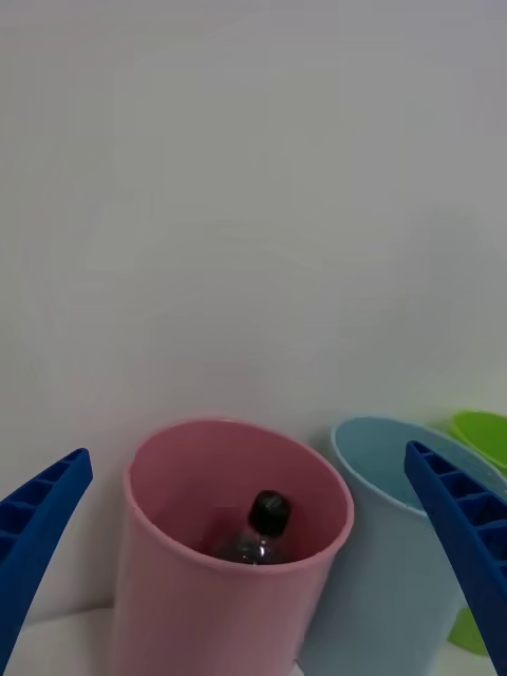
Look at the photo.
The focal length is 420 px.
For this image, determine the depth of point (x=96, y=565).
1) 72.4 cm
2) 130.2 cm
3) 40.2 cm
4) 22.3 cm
3)
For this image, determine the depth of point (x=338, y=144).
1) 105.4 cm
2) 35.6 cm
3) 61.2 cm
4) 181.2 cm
2)
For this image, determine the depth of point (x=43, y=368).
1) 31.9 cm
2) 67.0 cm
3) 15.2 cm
1)
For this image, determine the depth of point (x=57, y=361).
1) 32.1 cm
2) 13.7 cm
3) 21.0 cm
1)
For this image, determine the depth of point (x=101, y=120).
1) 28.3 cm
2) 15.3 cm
1)
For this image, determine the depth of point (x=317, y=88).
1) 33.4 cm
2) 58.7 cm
1)
